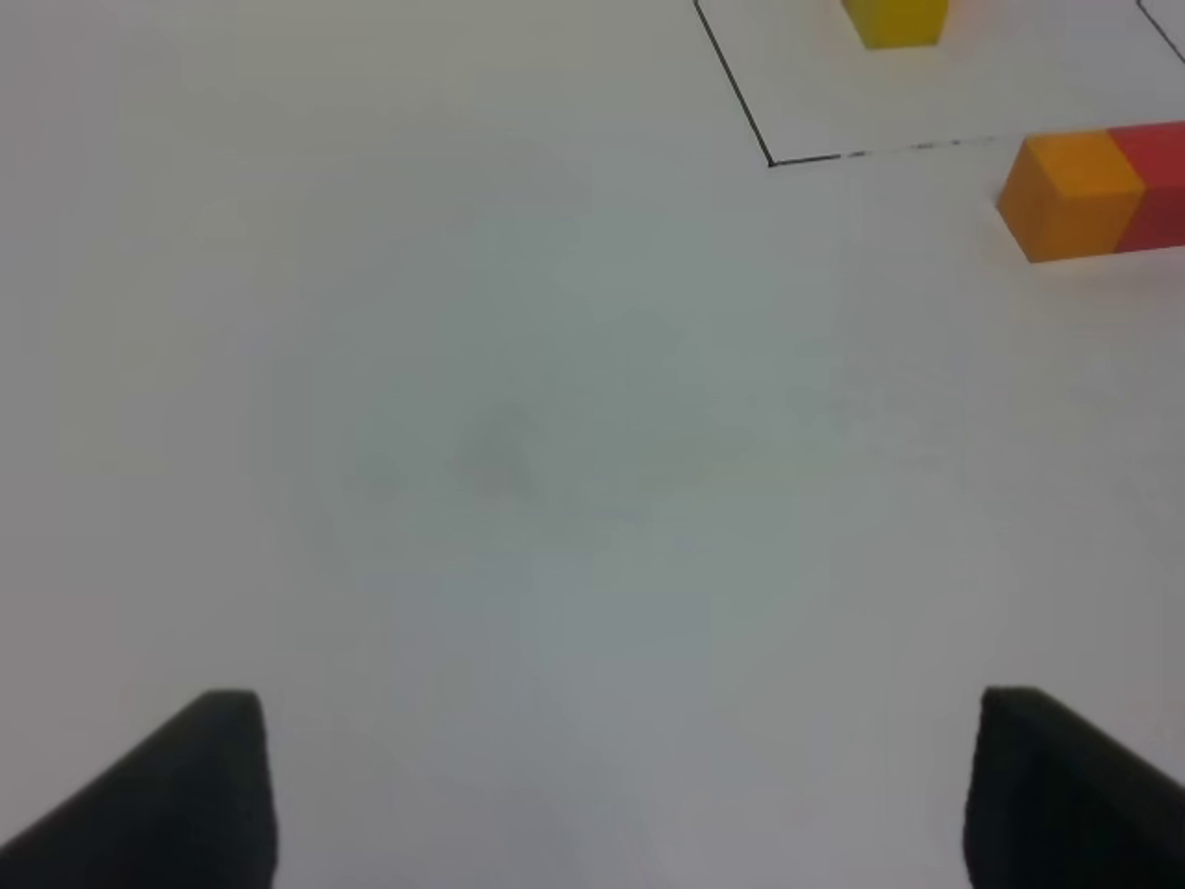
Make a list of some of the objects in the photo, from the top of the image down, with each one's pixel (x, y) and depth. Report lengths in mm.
1. red block: [1156, 152], 475 mm
2. orange block: [1065, 195], 462 mm

